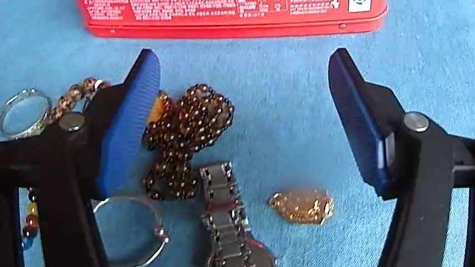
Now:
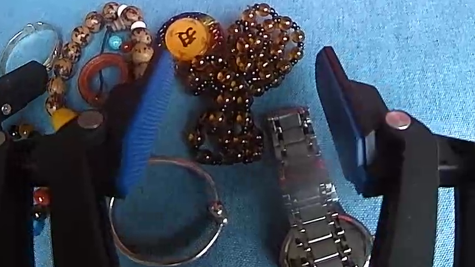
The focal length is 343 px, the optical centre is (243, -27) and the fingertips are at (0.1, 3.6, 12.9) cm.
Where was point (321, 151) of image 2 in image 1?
[240, 193]
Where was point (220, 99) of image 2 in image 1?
[166, 154]
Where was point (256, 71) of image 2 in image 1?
[194, 134]
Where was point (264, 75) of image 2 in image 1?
[199, 137]
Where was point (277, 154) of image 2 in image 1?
[206, 195]
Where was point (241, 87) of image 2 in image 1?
[182, 145]
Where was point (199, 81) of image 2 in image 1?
[152, 140]
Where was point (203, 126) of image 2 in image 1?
[154, 172]
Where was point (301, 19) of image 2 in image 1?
[235, 95]
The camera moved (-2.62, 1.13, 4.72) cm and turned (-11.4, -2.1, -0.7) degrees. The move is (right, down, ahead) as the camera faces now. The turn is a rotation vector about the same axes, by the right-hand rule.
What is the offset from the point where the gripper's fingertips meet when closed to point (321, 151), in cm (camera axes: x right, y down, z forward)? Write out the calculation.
Match in image 1: (240, 193)
Lens distortion: too large to triangulate
Depth by eye ≈ 11.3 cm
Right of the camera ≈ 2.9 cm
Down from the camera ≈ 6.6 cm
Offset = (right, down, depth) − fingertips = (2.9, 6.6, 11.3) − (0.1, 3.6, 12.9) = (2.8, 3.0, -1.6) cm
Is that point where the fingertips would close? no
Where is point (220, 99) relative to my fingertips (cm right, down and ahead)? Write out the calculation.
Match in image 1: (166, 154)
Lens distortion: too large to triangulate
Depth by eye ≈ 12.5 cm
Right of the camera ≈ -0.9 cm
Down from the camera ≈ 4.9 cm
Offset = (right, down, depth) − fingertips = (-0.9, 4.9, 12.5) − (0.1, 3.6, 12.9) = (-1.0, 1.3, -0.4) cm
Is that point where the fingertips would close? maybe
